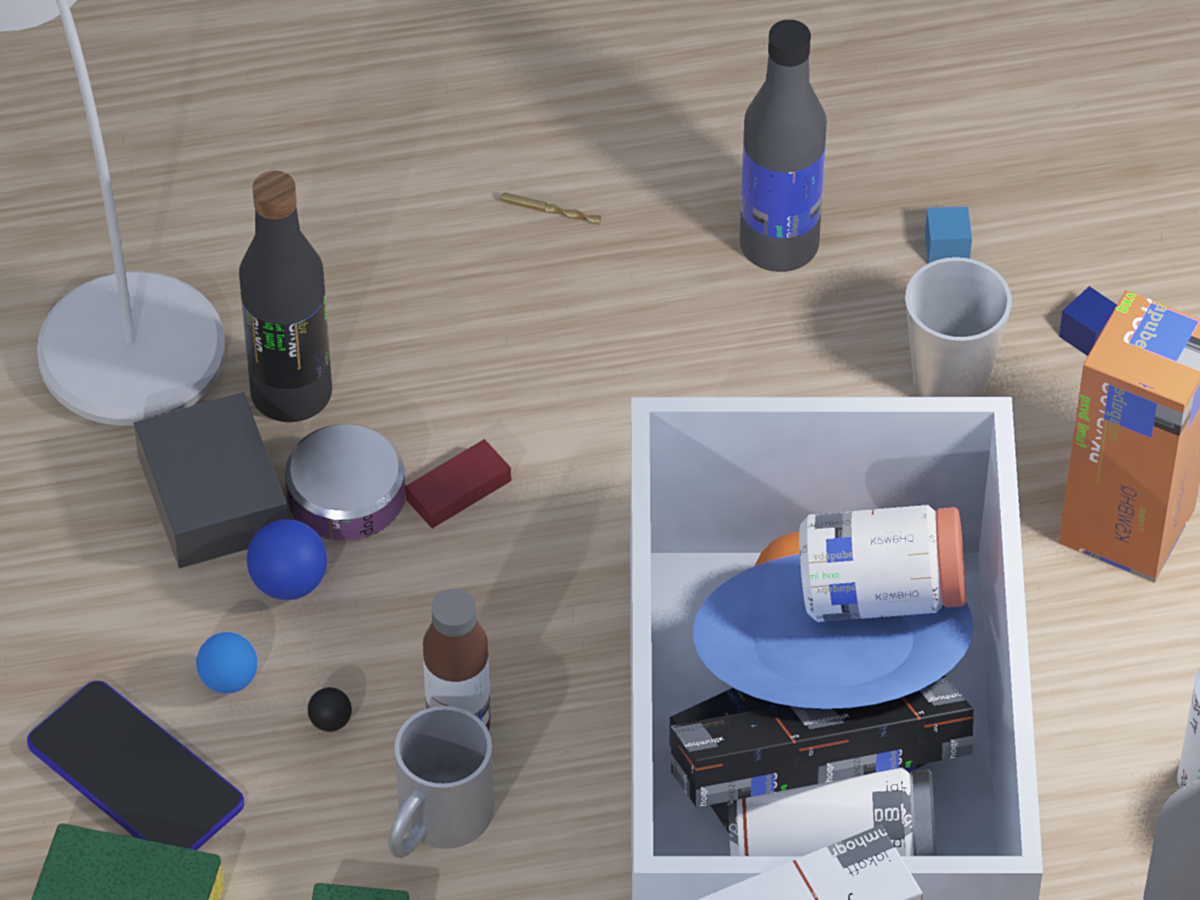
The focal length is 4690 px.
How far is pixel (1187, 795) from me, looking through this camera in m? about 2.91 m
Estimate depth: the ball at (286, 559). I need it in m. about 3.28 m
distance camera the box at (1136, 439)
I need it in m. about 3.21 m
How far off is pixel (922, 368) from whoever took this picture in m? about 3.38 m
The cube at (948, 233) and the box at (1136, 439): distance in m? about 0.33 m
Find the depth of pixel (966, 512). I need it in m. about 3.30 m
